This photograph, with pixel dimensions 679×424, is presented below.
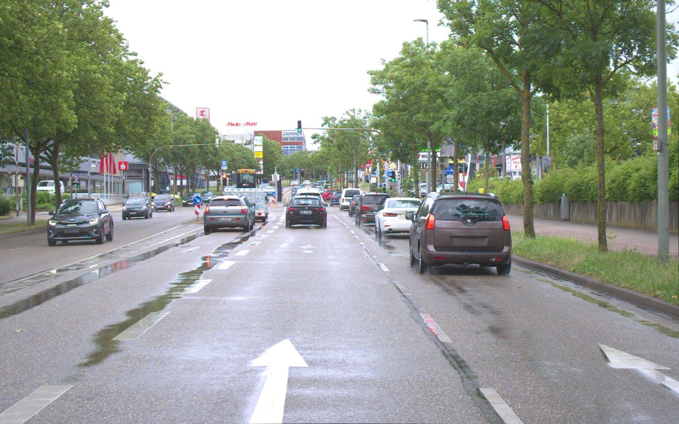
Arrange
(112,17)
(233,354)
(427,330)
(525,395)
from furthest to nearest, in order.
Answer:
(112,17) → (427,330) → (233,354) → (525,395)

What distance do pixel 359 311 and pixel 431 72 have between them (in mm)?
33523

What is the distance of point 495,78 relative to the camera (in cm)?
4081

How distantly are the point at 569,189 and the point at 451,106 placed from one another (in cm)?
1004

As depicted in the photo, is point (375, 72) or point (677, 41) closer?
point (677, 41)

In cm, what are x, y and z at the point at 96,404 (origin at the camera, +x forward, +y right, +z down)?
(886, -176, 143)

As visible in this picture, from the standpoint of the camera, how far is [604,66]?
2267 cm

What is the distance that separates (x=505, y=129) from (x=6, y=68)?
56.5ft

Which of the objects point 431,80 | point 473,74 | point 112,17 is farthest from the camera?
point 112,17

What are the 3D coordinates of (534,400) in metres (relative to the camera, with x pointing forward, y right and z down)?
(9.18, 1.49, 1.45)

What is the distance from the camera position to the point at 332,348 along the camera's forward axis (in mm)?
12089

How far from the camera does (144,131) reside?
6946 cm

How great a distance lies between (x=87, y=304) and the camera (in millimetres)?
16939

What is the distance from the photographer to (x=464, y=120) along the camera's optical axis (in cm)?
4007

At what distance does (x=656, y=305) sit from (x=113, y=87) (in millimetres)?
39555

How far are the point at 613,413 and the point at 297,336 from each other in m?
5.06

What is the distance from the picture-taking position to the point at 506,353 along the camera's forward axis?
11.9 m

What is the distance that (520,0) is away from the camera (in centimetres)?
2472

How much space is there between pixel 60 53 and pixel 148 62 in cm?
2162

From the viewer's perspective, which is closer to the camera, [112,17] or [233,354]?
[233,354]

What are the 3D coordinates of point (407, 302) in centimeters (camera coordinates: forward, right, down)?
(1728, 101, 135)

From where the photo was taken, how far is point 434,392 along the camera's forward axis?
9.51 metres

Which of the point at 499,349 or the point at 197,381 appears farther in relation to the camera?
the point at 499,349
